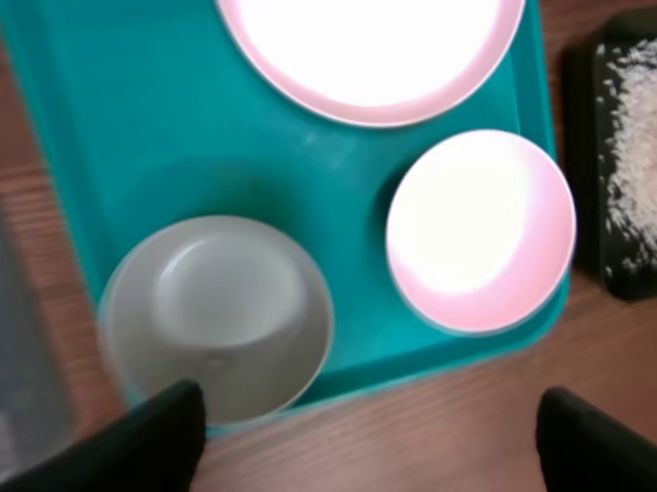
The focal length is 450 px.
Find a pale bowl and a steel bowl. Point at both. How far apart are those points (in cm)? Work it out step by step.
Pale bowl: pixel (481, 231), depth ≈ 29.8 cm
Steel bowl: pixel (218, 315), depth ≈ 28.5 cm
Offset across the image ≈ 18.0 cm
Depth offset = 29.8 - 28.5 = 1.3 cm
Total distance = √(offset across the image² + depth offset²) = √(18.0² + 1.3²) = 18.0 cm
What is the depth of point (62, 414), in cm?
26.9
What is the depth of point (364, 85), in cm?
27.6
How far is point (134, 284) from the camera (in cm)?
24.6
